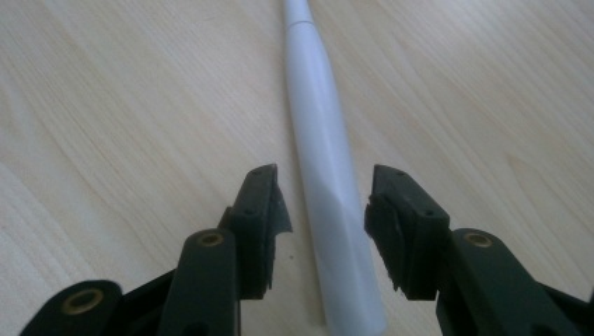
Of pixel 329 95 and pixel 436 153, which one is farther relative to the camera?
pixel 436 153

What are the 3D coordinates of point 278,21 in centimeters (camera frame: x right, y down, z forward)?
(-1.1, -8.4, 17.5)

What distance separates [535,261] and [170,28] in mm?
241

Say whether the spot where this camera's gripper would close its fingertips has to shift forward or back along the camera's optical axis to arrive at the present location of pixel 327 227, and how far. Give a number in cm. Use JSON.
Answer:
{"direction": "forward", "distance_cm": 2.3}

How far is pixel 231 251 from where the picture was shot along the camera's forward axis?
64mm

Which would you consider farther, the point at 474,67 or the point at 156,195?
the point at 474,67

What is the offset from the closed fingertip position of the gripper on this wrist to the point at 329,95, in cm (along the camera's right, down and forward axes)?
(0.8, -4.3, 4.1)

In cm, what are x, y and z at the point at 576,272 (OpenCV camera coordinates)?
(16.0, 6.0, 17.4)

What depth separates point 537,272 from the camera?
170 mm

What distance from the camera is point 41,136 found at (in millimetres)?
145

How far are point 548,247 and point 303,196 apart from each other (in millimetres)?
146

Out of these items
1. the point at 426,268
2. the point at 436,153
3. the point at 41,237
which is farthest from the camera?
the point at 436,153

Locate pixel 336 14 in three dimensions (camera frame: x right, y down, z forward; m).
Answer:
(0.024, -0.092, 0.182)

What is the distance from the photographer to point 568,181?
0.605ft

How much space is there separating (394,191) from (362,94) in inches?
4.03

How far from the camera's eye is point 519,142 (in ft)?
0.605

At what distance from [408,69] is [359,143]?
5.8 centimetres

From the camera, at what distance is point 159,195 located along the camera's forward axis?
148 millimetres

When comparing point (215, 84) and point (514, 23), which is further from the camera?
point (514, 23)

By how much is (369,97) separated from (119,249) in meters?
0.150

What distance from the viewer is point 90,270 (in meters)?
0.137

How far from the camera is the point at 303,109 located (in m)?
0.152

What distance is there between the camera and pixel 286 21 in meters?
0.170

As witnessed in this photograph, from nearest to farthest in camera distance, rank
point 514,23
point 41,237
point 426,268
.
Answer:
point 426,268 < point 41,237 < point 514,23

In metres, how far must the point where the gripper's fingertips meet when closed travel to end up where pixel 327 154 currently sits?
0.036

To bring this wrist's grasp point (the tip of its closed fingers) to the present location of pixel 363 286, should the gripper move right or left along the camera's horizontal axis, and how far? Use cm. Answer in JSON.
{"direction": "right", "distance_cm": 2.1}

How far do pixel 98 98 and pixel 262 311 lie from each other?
133 millimetres
